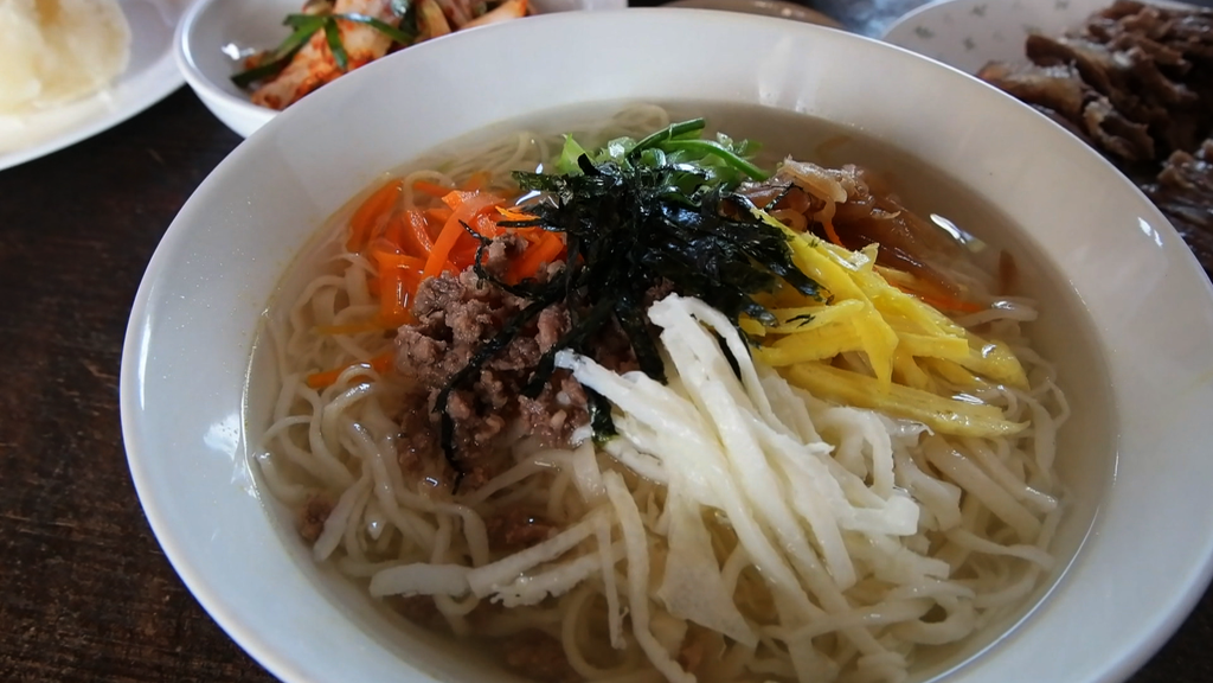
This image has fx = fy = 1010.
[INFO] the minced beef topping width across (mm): 47
